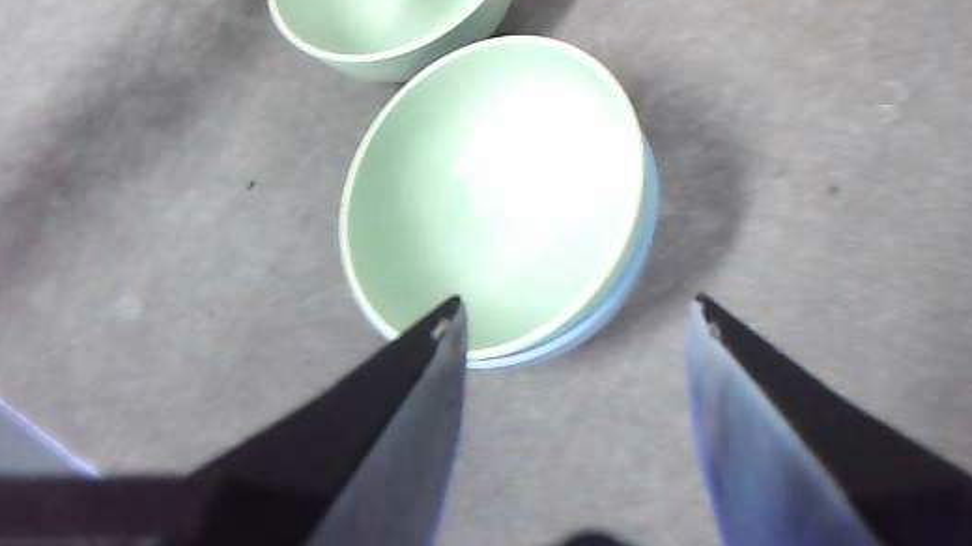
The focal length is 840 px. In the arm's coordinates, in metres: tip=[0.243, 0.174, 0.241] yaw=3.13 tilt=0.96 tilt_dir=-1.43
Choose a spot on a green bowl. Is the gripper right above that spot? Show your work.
Green bowl: at (494, 184)
Spot straight below the gripper: (697, 544)
Error right in the picture ~ -0.084 m
Error up in the picture ~ 0.154 m
Picture right, in the arm's axes = (cos(yaw), sin(yaw)) = (cos(3.13), sin(3.13)) = (-1.000, 0.012)
Picture up, in the arm's axes = (-sin(yaw), cos(yaw)) = (-0.012, -1.000)
Move = error right * picture right + error up * picture up = -0.084 * (-1.000, 0.012) + 0.154 * (-0.012, -1.000) = (0.082, -0.155) m
Target = tip + move = (0.243, 0.174) + (0.082, -0.155) = (0.325, 0.019) m
Length of the move = sqrt(0.082**2 + (-0.155)**2) = 0.175 m
Lined up (within 0.02 m)? 0.175 >= 0.02, so no
